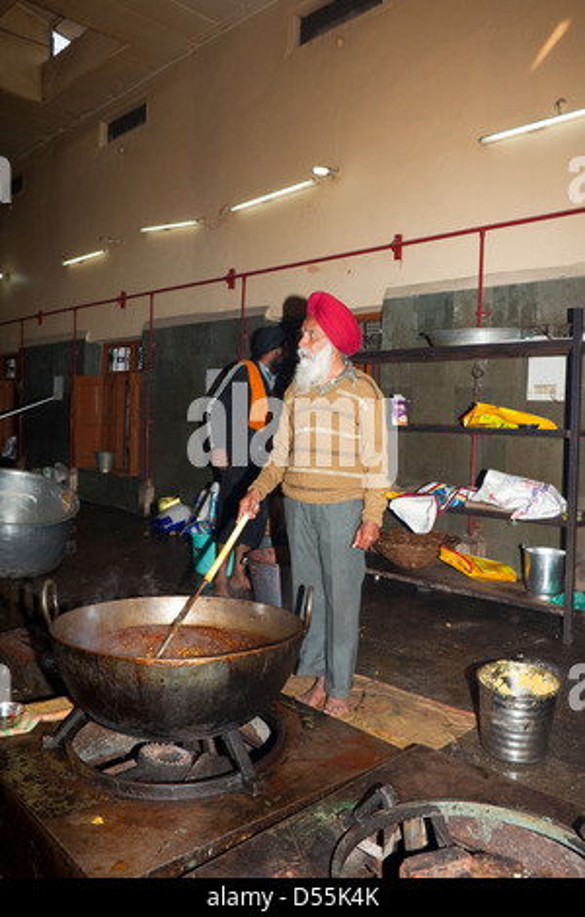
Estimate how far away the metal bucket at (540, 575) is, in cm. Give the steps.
Opposite edges: (543, 546), (543, 598)
Real size: about 32.2 cm
Size in pixels = 598 - 546 = 52 px
Focal length: about 650 px
Distance = focal length * real size / size in pixels = 650 * 32.2 / 52 = 402.5 cm
